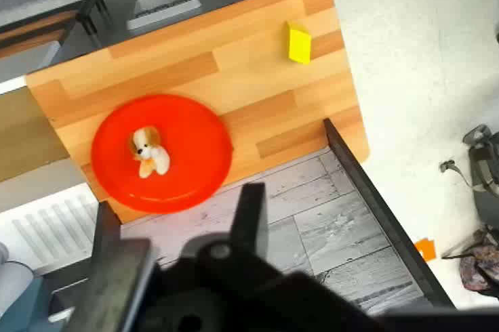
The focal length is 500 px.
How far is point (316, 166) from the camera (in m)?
0.699
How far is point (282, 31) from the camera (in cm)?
64.5
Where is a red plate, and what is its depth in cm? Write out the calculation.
Position in the image: (194, 135)
Edges: (91, 154), (232, 154)
Size in the image = 232 - 91 = 141 px
True size: about 18.0 cm
Depth = focal length * true size / size in the image = 500 * 18.0 / 141 = 63.8 cm
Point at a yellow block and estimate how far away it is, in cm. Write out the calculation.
Position in the image: (300, 37)
Edges: (299, 24), (300, 63)
Size in the image = sqrt((300 - 299)^2 + (63 - 24)^2) = 39 px
True size: about 4.7 cm
Depth = focal length * true size / size in the image = 500 * 4.7 / 39 = 60.3 cm
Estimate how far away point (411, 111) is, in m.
1.380
